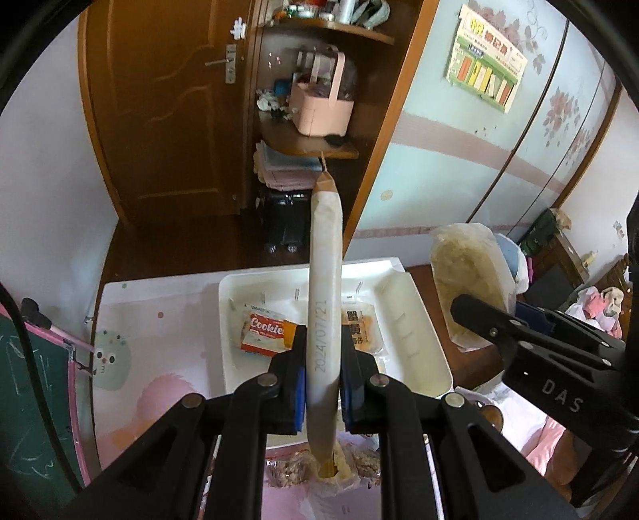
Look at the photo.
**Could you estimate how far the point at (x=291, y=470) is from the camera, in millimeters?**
The point at (x=291, y=470) sits about 251 mm away.

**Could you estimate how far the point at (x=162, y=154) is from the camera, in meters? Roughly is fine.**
About 1.00 m.

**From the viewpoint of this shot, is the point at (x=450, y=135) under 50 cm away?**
No.

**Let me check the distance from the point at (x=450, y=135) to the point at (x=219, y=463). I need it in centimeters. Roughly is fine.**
Around 98 cm.

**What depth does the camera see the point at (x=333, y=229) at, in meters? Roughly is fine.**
Somewhere near 0.09 m.

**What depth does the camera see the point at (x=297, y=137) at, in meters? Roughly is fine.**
Roughly 0.76 m.

